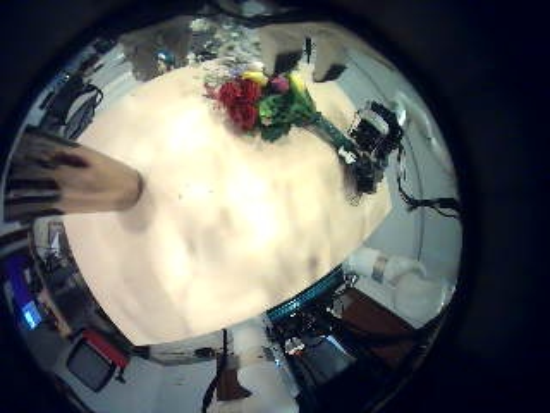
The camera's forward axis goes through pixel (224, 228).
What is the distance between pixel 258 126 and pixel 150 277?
424 mm

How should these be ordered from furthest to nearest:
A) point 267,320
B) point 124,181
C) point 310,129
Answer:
point 267,320 > point 310,129 > point 124,181

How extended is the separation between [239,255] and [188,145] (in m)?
0.269

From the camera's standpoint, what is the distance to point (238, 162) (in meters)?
0.256

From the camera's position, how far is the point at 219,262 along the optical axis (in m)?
0.280

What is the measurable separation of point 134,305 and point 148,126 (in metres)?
0.478

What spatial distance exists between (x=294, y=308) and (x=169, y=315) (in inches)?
16.27

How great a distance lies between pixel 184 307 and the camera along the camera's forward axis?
0.289m

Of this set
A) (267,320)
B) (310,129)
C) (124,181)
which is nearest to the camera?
(124,181)

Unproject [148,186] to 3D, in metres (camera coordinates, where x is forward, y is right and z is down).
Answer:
(0.250, -0.168, -0.093)

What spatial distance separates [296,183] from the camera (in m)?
0.271

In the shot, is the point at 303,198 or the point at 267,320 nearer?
the point at 303,198

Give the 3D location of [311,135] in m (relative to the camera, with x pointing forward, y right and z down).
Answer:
(0.256, 0.235, -0.255)

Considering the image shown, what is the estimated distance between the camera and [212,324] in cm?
30.1

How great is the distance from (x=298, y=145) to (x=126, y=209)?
430 mm

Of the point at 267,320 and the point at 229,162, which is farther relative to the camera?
the point at 267,320

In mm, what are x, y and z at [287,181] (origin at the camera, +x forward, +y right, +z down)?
(269, 144, -109)

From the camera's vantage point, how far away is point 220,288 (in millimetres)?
288

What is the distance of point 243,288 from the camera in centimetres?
29.2

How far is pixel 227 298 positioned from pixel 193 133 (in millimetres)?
398

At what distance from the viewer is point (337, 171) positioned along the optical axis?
0.900 feet

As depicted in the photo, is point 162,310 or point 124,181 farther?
point 162,310

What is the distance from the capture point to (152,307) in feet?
0.930
